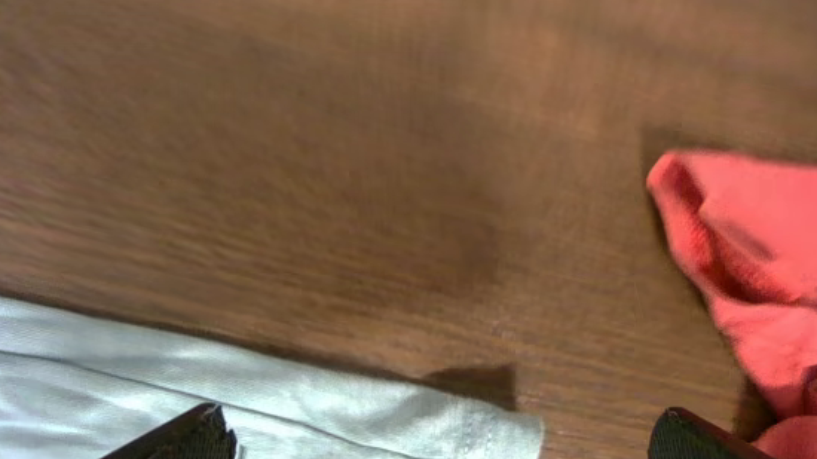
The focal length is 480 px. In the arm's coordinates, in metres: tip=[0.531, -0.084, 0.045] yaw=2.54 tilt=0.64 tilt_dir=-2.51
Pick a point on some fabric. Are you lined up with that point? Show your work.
Fabric: at (370, 449)
Where the gripper would land if it went straight down: (400, 399)
Offset right in the image ≈ -0.009 m
Offset up in the image ≈ -0.013 m
Image right, in the arm's axes = (cos(yaw), sin(yaw)) = (cos(2.54), sin(2.54)) = (-0.824, 0.566)
Image up, in the arm's axes = (-sin(yaw), cos(yaw)) = (-0.566, -0.824)
Move = offset right × image right + offset up × image up = -0.009 × (-0.824, 0.566) + (-0.013) × (-0.566, -0.824) = (0.015, 0.006) m
New position = tip + move = (0.531, -0.084) + (0.015, 0.006) = (0.546, -0.078) m
Length of the move = √(0.015² + 0.006²) = 0.016 m
Lined up (within 0.02 m)? 0.016 < 0.02, so yes
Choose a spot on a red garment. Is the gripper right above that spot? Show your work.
Red garment: at (792, 233)
Where the gripper would land if it went straight down: (400, 399)
Offset right in the image ≈ 0.141 m
Offset up in the image ≈ 0.056 m
Image right, in the arm's axes = (cos(yaw), sin(yaw)) = (cos(2.54), sin(2.54)) = (-0.824, 0.566)
Image up, in the arm's axes = (-sin(yaw), cos(yaw)) = (-0.566, -0.824)
Move = offset right × image right + offset up × image up = 0.141 × (-0.824, 0.566) + 0.056 × (-0.566, -0.824) = (-0.148, 0.034) m
New position = tip + move = (0.531, -0.084) + (-0.148, 0.034) = (0.383, -0.050) m
Length of the move = √((-0.148)² + 0.034²) = 0.152 m
Lined up (within 0.02 m)? 0.152 ≥ 0.02, so no
